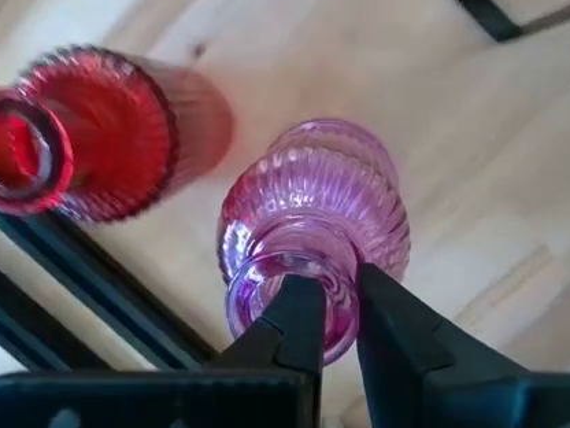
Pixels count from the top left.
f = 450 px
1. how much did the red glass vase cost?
can't tell from the photo
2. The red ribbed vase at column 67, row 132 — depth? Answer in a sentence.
The camera is 11.0 cm from the red ribbed vase at column 67, row 132.
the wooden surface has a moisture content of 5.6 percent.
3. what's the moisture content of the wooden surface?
5.6 percent
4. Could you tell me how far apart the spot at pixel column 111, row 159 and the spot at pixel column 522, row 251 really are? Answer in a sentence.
It comes to 20.4 cm.
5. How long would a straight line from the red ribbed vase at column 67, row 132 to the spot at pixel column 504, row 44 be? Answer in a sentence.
That's roughly 19.4 cm.
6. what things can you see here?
two glass vases, a black gripper, a wooden surface, some black bars
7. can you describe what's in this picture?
a black gripper is reaching down at the rim of a purple ribbed glass vase on a light wooden surface, with a red ribbed glass vase next to it.
